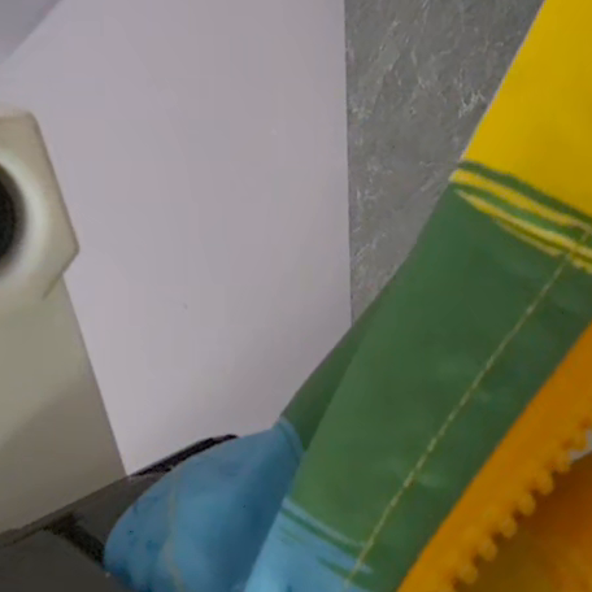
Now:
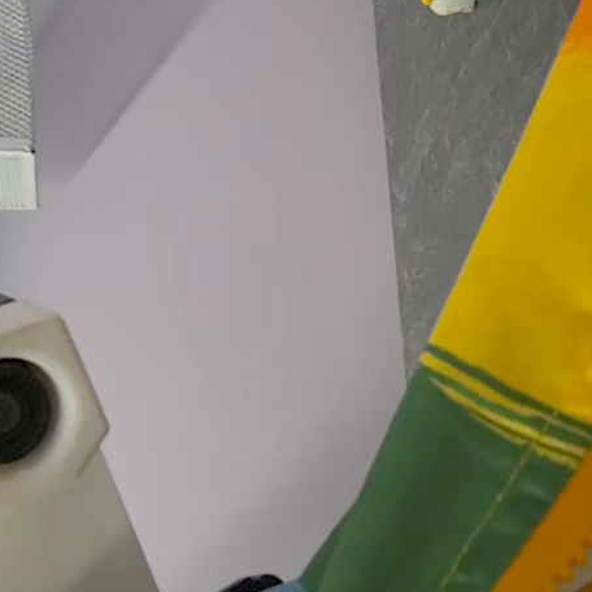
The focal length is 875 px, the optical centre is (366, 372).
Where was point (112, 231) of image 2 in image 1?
[49, 120]
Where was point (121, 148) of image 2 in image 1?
[63, 31]
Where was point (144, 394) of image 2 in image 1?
[77, 295]
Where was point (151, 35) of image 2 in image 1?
out of view
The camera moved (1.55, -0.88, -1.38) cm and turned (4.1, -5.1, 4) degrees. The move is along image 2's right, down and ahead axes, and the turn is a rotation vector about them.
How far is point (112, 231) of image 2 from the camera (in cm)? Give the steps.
In image 1: (49, 120)
Lens distortion: small, but non-square pixels can throw off triangulation
Depth: about 72.6 cm
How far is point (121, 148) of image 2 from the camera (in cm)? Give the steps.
In image 1: (63, 31)
Lens distortion: small, but non-square pixels can throw off triangulation
Depth: about 73.4 cm
